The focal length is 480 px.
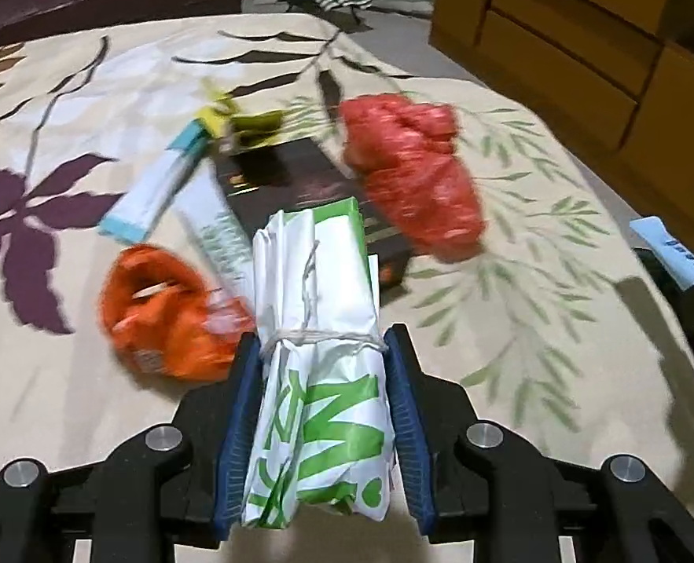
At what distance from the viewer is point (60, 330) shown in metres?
0.169

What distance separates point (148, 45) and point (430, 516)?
44.2 centimetres

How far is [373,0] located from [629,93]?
4.508 ft

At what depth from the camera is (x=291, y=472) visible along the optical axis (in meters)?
0.089

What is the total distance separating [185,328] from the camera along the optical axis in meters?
0.150

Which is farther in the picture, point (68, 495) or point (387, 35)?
point (387, 35)

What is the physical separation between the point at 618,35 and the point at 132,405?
1.404m

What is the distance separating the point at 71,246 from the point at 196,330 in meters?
0.094

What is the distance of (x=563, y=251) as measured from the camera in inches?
8.86

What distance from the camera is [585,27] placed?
1.133 meters

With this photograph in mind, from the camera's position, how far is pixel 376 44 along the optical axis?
5.870ft

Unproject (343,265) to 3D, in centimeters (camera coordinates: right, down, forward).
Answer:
(-0.1, -0.4, 11.8)

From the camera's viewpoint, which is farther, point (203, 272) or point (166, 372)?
point (203, 272)

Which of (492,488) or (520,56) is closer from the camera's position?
(492,488)

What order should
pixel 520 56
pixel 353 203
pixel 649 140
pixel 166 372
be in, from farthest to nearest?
pixel 520 56 → pixel 649 140 → pixel 166 372 → pixel 353 203

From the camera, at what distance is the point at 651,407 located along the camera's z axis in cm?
17.1

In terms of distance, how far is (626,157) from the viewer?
1.190 meters

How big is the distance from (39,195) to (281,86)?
18.2 centimetres

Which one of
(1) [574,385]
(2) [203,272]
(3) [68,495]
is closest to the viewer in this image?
(3) [68,495]

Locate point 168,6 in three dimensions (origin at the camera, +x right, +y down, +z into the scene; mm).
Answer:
(-640, -977, 1444)

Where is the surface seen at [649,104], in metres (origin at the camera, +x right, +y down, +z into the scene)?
(0.826, -0.447, 1.051)

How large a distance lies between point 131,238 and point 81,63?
26.6cm

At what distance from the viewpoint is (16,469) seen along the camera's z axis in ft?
0.204
